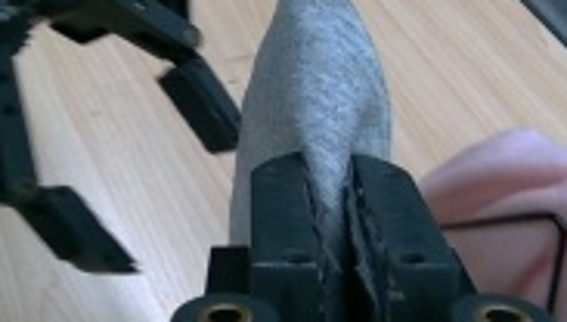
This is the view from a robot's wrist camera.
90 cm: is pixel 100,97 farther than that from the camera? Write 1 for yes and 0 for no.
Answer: 0
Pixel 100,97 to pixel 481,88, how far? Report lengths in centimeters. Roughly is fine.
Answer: 29 cm
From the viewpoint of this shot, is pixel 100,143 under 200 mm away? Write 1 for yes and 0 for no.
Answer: 0
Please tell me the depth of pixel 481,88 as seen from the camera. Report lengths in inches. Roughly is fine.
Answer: 21 in
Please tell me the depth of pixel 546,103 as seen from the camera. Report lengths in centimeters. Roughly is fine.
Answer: 54 cm
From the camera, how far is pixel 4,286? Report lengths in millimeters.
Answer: 363 mm
